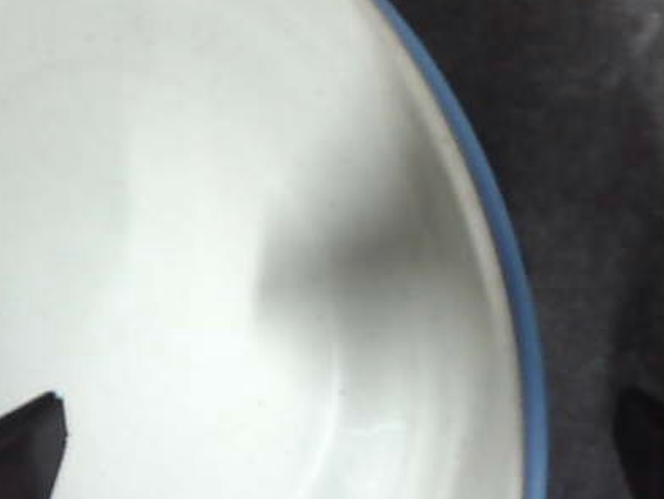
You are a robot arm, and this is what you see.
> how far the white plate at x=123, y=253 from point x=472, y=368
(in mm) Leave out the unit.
85
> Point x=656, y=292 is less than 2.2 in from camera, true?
no
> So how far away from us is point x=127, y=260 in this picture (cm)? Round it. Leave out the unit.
17
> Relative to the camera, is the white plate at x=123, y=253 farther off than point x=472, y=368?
yes
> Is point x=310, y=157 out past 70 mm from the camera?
yes
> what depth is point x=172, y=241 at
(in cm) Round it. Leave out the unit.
16
